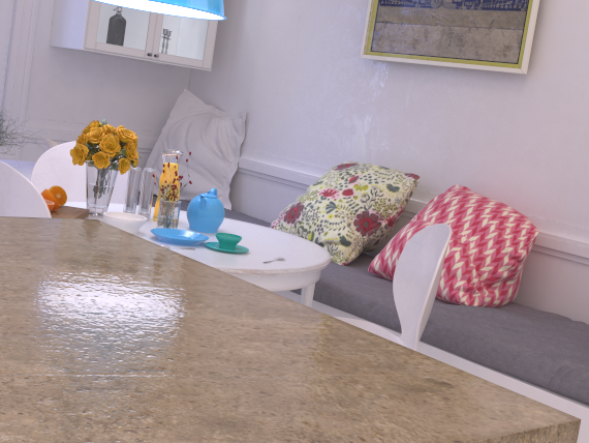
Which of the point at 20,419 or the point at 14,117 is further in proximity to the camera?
the point at 14,117

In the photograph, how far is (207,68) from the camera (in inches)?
207

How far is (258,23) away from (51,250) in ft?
12.5

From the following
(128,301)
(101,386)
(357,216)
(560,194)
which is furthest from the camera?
(357,216)

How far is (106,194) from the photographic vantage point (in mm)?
3289

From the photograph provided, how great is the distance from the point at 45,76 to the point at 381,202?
2.17m

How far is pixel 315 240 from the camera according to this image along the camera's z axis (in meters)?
4.01

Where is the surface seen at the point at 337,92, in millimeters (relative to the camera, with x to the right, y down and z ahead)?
(219, -657, 4660)

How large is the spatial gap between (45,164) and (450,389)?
3.09 metres

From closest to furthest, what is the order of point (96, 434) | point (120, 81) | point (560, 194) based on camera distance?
point (96, 434) < point (560, 194) < point (120, 81)

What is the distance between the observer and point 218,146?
17.2 feet

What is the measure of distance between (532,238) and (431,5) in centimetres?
123

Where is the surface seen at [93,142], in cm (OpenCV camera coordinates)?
(-70, -28, 320)

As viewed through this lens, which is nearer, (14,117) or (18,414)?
(18,414)

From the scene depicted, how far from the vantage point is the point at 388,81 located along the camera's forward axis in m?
4.39

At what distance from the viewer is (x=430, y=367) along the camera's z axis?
1.18 metres

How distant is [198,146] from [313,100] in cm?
83

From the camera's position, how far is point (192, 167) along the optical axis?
207 inches

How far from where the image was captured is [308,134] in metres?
4.82

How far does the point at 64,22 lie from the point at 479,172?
241cm

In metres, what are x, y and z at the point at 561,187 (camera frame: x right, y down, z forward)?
(1.07, -0.13, 3.66)

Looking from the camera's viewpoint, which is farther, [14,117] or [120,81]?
[120,81]

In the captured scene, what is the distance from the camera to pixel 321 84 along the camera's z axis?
4750 mm
